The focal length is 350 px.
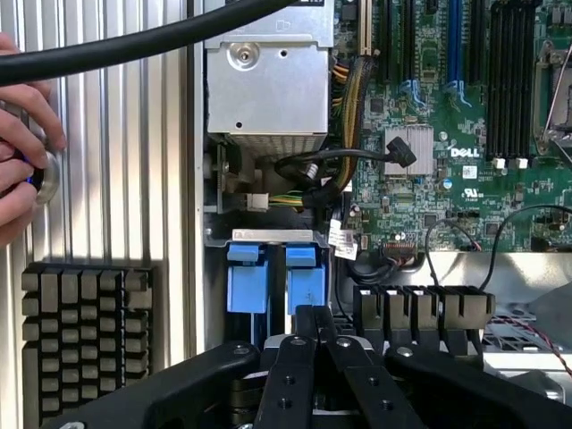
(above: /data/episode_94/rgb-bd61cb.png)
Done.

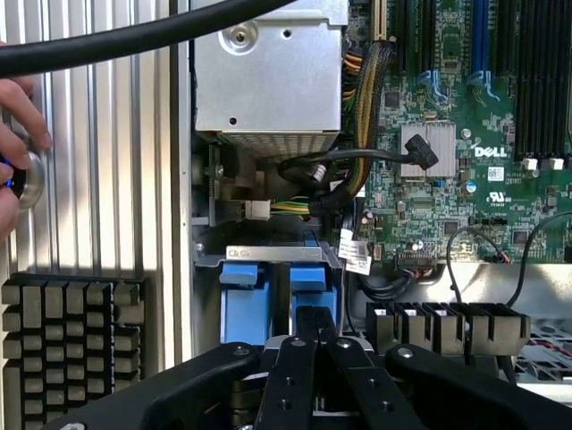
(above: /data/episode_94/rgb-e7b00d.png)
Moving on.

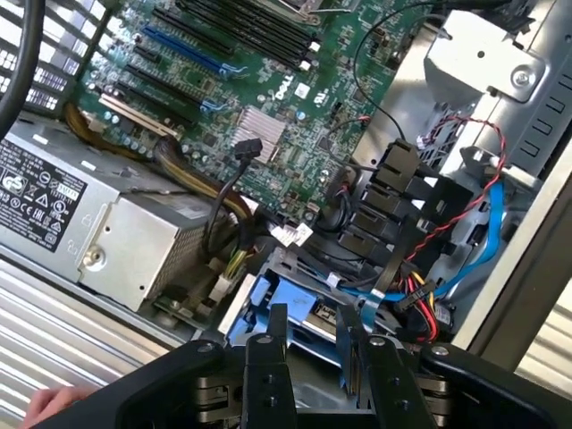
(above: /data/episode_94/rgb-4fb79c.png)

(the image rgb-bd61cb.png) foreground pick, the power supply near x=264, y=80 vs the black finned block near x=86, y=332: power supply
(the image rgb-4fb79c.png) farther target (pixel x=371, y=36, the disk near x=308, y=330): pixel x=371, y=36
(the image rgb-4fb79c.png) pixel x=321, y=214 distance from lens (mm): 369
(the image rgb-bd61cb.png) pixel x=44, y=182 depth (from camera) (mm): 336
